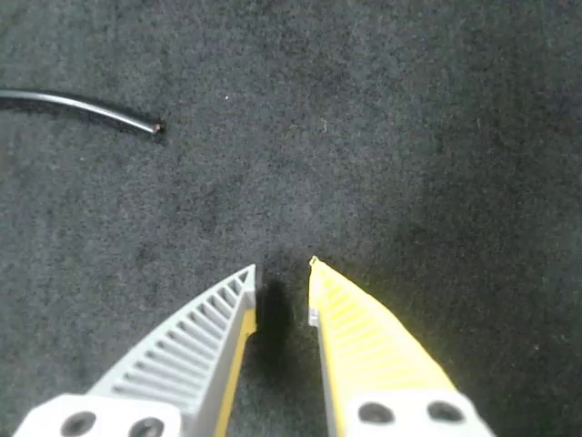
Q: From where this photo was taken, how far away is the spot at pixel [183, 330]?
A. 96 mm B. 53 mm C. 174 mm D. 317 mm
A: A.
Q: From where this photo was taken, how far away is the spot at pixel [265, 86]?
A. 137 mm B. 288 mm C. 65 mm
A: A.
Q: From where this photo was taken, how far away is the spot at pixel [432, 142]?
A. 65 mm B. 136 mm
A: B.
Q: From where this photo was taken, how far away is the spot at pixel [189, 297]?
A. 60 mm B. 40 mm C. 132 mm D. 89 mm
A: C.
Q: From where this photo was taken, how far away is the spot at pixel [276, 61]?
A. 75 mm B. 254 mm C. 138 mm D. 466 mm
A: C.
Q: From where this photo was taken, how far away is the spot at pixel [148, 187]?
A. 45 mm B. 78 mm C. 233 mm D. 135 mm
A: D.
